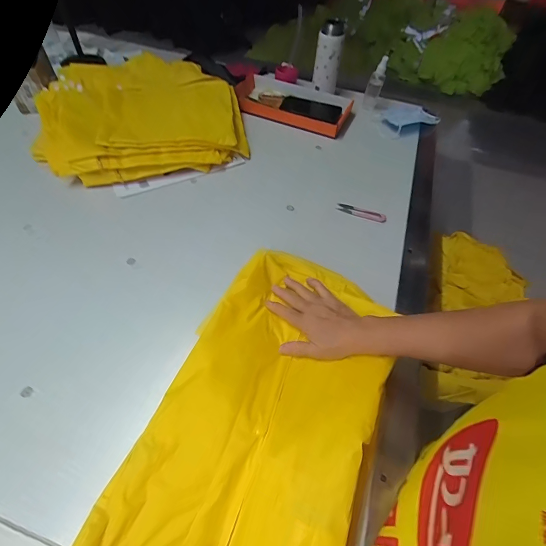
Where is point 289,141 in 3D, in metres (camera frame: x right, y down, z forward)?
(0.038, -0.312, 0.793)

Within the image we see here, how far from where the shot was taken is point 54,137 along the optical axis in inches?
28.38

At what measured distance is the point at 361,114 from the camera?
0.941 metres

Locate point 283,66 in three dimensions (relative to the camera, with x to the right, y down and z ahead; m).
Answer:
(0.031, -0.607, 0.982)

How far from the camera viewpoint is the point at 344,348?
1.506 ft

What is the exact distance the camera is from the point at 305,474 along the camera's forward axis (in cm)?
35.3

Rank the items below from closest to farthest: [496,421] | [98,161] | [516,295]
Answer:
1. [496,421]
2. [98,161]
3. [516,295]

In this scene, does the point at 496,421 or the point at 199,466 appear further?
the point at 199,466

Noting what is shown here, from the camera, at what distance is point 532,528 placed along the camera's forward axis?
17.0 centimetres

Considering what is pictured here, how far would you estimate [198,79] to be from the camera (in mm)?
857

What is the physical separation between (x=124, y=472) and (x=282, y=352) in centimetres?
23.3

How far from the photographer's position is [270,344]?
1.592ft

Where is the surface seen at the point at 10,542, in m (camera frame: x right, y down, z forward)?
(-0.282, 0.289, 0.359)

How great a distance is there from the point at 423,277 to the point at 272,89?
0.851m

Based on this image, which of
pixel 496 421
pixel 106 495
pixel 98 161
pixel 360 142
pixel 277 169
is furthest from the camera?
pixel 360 142

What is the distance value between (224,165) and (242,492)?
62.3cm

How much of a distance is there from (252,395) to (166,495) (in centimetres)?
13.6

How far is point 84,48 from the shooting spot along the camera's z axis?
41.57 inches

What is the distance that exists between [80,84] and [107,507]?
900mm

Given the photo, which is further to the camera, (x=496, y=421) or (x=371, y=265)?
(x=371, y=265)

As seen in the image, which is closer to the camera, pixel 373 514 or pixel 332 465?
pixel 332 465

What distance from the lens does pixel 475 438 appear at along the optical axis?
23.0 centimetres

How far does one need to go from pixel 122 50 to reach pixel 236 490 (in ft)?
4.134
